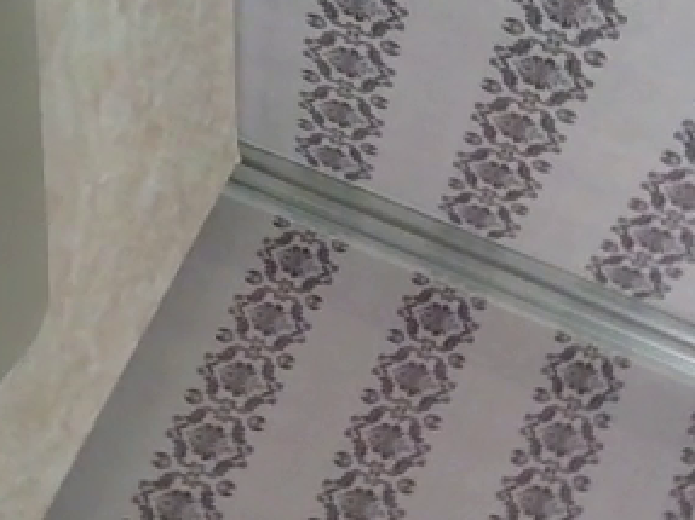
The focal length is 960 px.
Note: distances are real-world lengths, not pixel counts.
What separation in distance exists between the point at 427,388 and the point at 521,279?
13.0 centimetres

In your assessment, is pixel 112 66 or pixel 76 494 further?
pixel 76 494

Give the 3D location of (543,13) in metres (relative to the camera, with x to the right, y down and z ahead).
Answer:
(0.123, -0.153, 0.621)

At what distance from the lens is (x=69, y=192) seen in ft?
1.636

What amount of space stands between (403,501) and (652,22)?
0.397 m

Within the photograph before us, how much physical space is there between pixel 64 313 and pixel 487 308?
40.7 centimetres

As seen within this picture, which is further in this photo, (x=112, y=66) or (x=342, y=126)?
(x=342, y=126)

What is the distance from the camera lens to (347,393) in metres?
0.792

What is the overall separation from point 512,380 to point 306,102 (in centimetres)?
28.8

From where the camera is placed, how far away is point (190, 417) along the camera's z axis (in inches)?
30.21

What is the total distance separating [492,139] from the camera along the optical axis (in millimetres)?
733

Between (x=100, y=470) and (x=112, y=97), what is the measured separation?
0.343m

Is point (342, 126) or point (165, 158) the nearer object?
point (165, 158)

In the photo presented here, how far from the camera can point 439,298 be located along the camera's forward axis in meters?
0.841

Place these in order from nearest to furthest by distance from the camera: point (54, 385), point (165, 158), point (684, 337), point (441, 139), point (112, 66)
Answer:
point (112, 66)
point (54, 385)
point (165, 158)
point (441, 139)
point (684, 337)

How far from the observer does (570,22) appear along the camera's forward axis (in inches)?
24.36

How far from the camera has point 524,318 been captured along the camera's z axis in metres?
0.840

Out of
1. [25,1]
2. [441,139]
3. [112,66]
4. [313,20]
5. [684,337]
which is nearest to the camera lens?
[25,1]

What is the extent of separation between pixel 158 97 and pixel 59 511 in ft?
1.115

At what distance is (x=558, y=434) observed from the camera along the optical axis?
0.792 m

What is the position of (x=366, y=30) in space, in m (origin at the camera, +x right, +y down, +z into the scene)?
(0.014, -0.158, 0.691)

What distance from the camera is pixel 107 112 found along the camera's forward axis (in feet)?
1.680

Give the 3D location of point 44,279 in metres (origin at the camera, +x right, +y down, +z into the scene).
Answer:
(-0.091, 0.006, 0.288)
